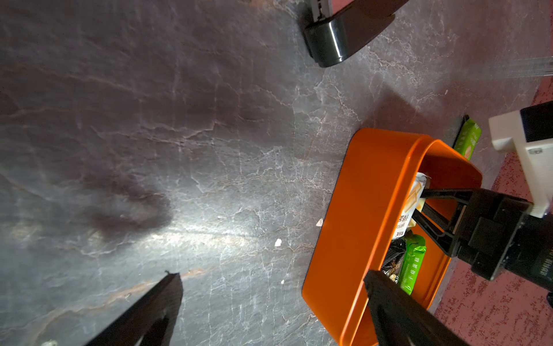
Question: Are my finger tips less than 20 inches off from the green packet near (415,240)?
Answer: yes

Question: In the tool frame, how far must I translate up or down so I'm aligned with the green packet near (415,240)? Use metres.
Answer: down by 0.097 metres

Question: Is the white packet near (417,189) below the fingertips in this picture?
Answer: no

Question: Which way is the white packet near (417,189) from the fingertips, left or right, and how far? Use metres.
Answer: right by 0.151 metres

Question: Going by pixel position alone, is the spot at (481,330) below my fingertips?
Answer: yes

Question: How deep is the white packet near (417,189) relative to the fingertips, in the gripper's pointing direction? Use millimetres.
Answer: about 112 millimetres

